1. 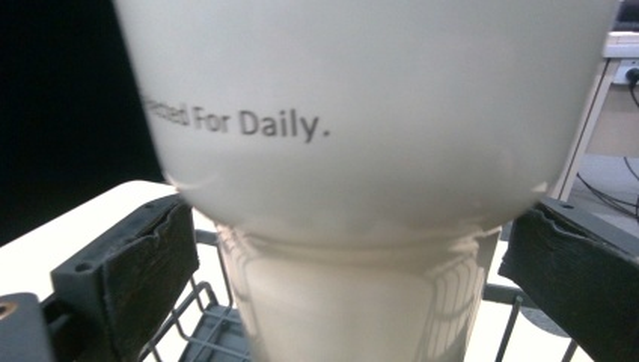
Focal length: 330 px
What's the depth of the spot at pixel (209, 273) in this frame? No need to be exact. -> From the look of it, the spot at pixel (209, 273) is 32 centimeters from the camera.
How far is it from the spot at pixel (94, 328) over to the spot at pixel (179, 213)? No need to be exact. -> The direct distance between the spot at pixel (94, 328) and the spot at pixel (179, 213) works out to 3 centimeters.
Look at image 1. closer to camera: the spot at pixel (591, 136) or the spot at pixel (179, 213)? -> Looking at the spot at pixel (591, 136) and the spot at pixel (179, 213), what sits nearer the lens is the spot at pixel (179, 213).
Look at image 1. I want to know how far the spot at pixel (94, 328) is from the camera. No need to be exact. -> The spot at pixel (94, 328) appears at a camera distance of 6 centimeters.
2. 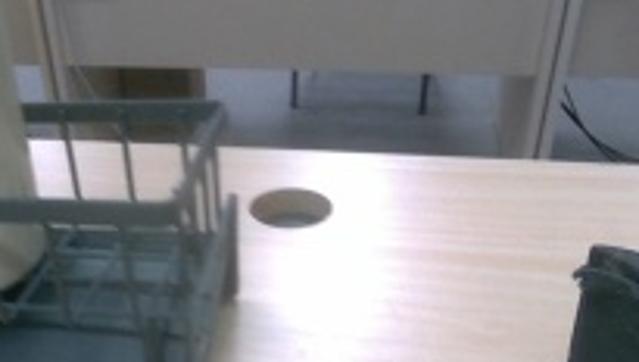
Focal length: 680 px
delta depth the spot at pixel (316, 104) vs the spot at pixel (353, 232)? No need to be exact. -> Along the viewing axis, the spot at pixel (316, 104) lies beyond the spot at pixel (353, 232) by 192 centimeters.
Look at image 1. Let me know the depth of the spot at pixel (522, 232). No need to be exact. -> The spot at pixel (522, 232) appears at a camera distance of 8 centimeters.
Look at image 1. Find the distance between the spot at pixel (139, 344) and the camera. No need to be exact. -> Relative to the camera, the spot at pixel (139, 344) sits at a depth of 7 centimeters.
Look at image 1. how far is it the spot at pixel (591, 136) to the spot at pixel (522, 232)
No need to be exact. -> The distance of the spot at pixel (591, 136) from the spot at pixel (522, 232) is about 153 centimeters.
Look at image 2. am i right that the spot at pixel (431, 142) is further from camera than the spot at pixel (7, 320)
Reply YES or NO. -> YES.
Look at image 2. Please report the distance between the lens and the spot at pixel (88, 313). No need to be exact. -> The distance from the camera to the spot at pixel (88, 313) is 28 centimeters.
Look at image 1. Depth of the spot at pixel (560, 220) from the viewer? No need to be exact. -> The range from the camera to the spot at pixel (560, 220) is 7 centimeters.
